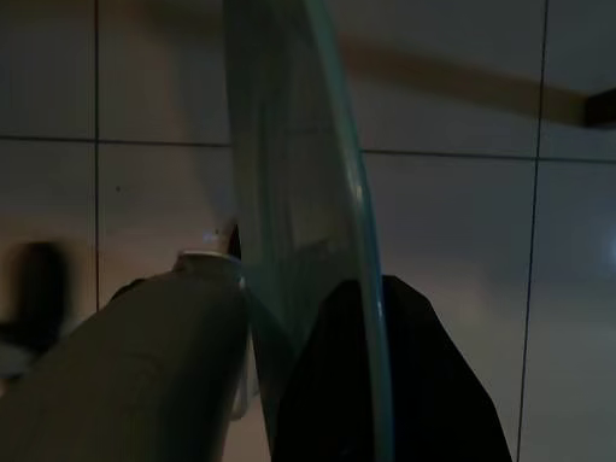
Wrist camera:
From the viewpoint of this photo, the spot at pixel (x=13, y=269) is 65.6 cm away.
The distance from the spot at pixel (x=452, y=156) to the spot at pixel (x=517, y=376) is 34.9 cm.
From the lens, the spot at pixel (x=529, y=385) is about 73.4 cm away.
